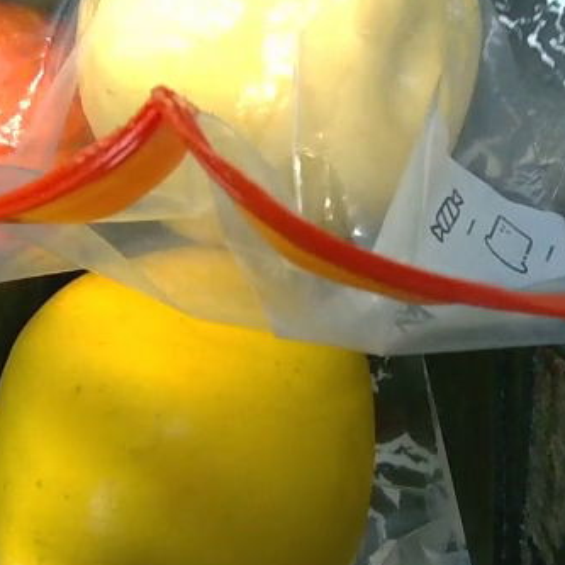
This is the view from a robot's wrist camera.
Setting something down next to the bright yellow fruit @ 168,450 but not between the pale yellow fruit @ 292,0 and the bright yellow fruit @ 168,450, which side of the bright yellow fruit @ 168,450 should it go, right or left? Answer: Left.
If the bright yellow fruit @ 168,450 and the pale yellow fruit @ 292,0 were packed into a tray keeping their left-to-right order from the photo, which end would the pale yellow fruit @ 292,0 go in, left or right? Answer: Right.
